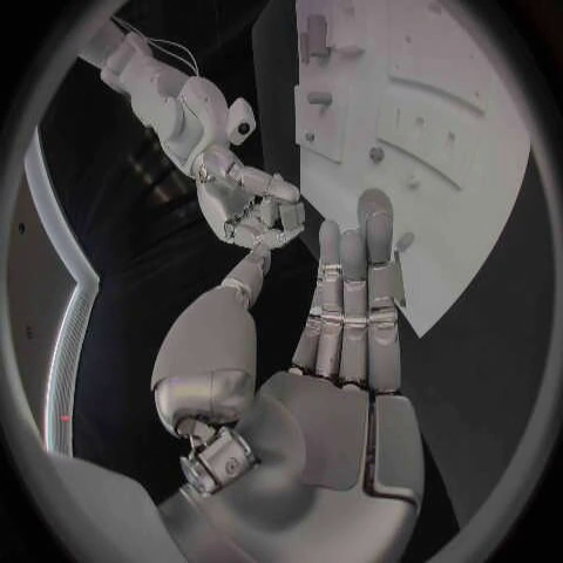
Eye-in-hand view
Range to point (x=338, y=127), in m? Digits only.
0.198

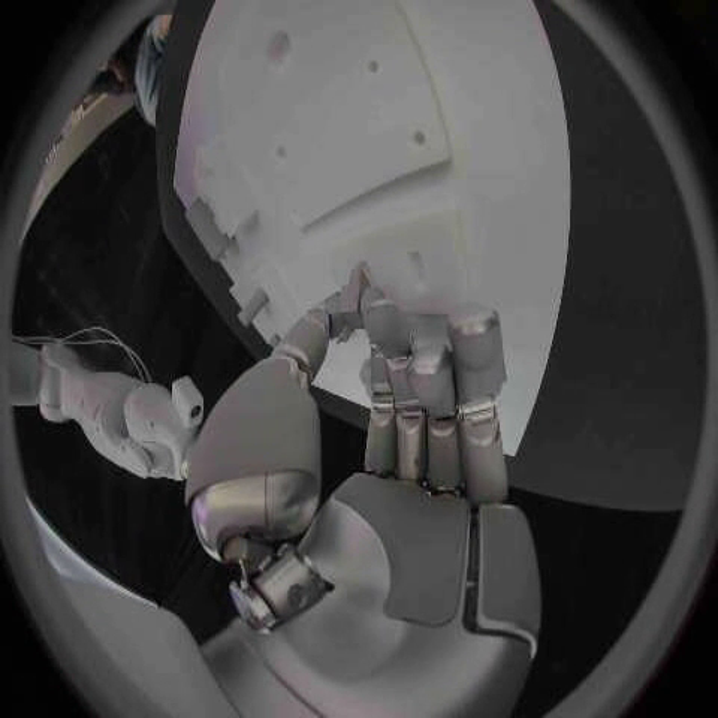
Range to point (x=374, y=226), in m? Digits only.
0.105

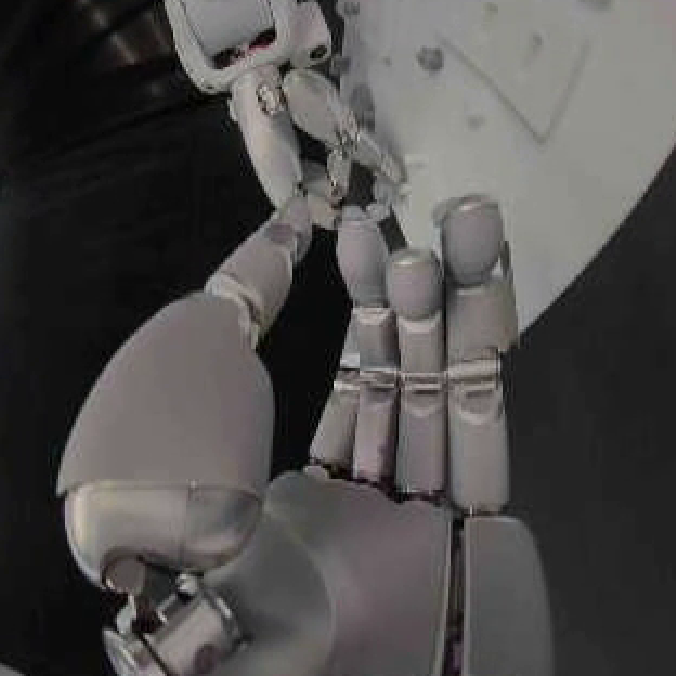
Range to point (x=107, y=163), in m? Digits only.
1.096

